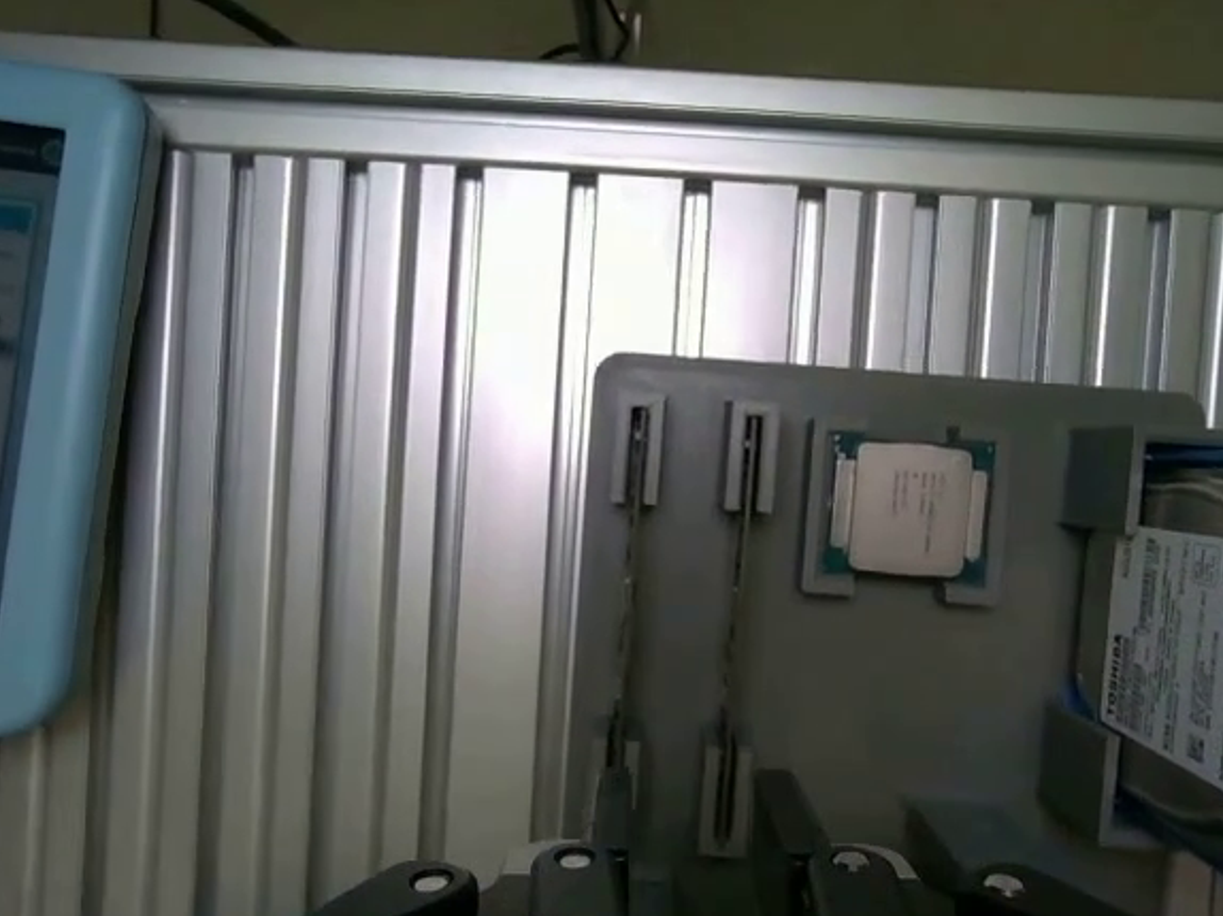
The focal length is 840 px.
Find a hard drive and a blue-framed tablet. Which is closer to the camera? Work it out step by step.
Hard drive: at (1192, 665), depth ≈ 22.0 cm
Blue-framed tablet: at (50, 148), depth ≈ 26.0 cm
Compare the depths: 22.0 < 26.0
Closer: hard drive
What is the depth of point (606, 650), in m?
0.29
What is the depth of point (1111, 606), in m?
0.26
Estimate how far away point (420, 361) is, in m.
0.29
